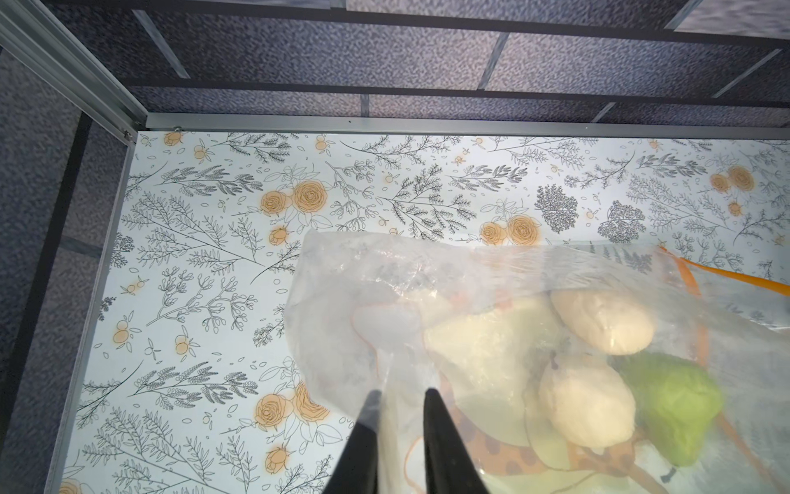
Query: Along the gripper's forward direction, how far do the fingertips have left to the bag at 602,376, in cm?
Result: 9.0
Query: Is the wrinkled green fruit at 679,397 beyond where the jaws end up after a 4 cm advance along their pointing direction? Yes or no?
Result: yes
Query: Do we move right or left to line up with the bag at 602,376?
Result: right
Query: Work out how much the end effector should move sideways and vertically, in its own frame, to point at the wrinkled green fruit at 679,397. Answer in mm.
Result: right 229, then down 118
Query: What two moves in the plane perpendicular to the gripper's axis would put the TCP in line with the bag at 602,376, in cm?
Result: right 16.0, then down 9.8
